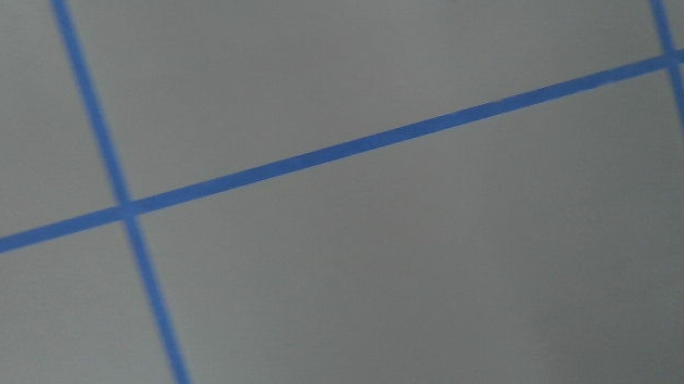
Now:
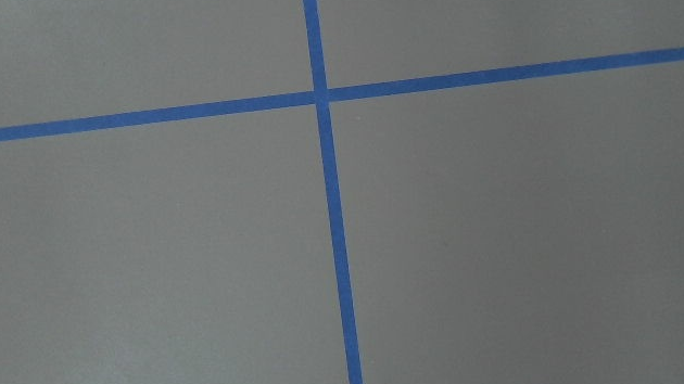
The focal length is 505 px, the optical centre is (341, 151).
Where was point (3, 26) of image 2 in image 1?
out of view
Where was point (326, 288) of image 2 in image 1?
out of view
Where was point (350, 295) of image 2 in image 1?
out of view
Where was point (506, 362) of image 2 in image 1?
out of view
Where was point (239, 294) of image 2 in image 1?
out of view
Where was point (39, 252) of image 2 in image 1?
out of view
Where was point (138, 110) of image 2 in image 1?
out of view
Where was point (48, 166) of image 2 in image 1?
out of view
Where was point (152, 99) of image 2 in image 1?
out of view
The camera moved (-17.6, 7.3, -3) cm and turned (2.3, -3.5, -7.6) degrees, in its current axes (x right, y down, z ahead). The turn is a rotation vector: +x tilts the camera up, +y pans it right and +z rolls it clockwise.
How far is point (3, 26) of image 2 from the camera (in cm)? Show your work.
Match in image 1: out of view, so can't triangulate
Depth ≈ 37.7 cm
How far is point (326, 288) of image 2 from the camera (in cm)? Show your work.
Match in image 1: out of view, so can't triangulate
Depth ≈ 37.8 cm
